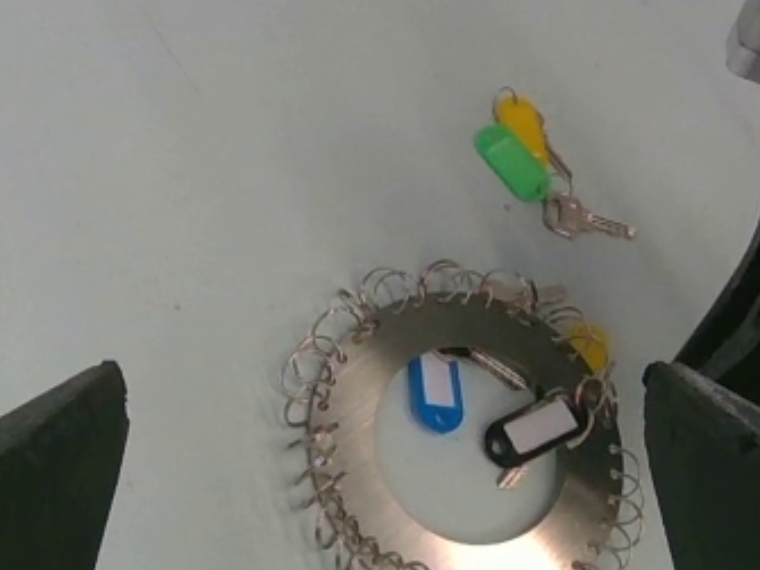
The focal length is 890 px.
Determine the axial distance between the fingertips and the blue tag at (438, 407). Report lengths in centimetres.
approximately 11.6 centimetres
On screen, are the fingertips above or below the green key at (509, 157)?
below
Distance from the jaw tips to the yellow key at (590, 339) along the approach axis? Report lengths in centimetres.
approximately 16.2 centimetres
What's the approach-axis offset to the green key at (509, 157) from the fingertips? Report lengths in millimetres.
approximately 257 millimetres
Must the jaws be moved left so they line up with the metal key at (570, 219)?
no
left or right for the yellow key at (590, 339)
right
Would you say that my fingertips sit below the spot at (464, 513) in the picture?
no
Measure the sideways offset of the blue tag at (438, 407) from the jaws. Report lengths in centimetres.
right by 2.1 centimetres
